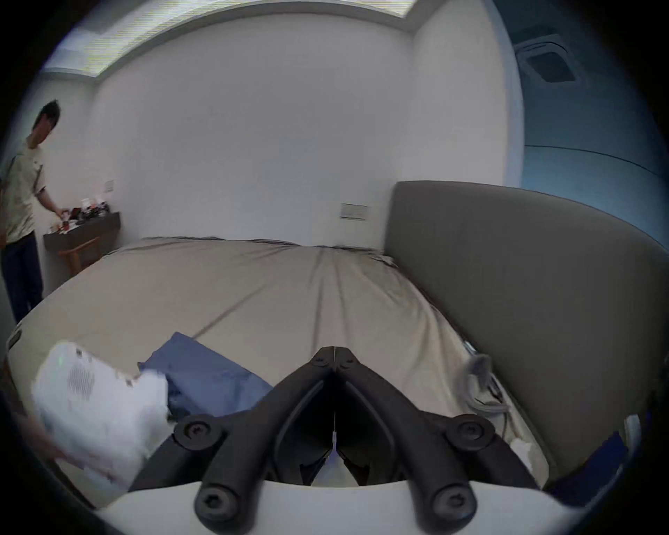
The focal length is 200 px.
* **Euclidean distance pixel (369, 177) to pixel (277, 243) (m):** 0.8
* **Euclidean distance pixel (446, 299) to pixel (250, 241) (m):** 1.2
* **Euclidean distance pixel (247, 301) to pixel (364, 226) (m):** 1.0
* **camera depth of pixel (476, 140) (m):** 0.7
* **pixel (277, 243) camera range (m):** 1.3
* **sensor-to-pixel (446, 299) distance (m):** 0.6
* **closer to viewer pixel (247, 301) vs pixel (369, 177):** pixel (247, 301)
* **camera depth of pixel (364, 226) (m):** 1.4
